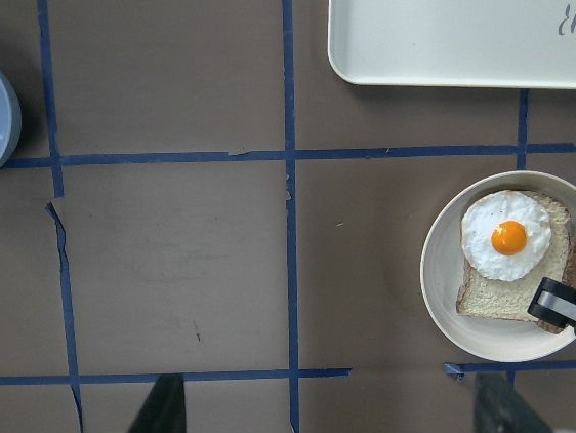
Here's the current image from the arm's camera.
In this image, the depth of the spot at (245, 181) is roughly 49.6 cm.
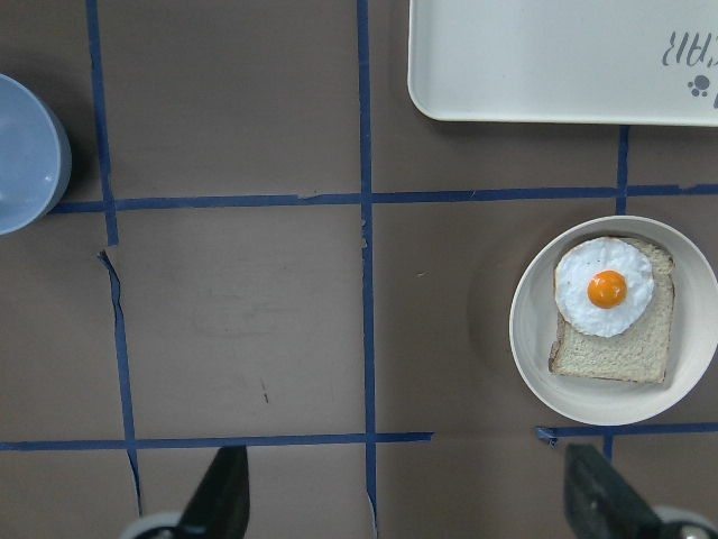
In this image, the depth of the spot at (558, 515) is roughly 54.1 cm.
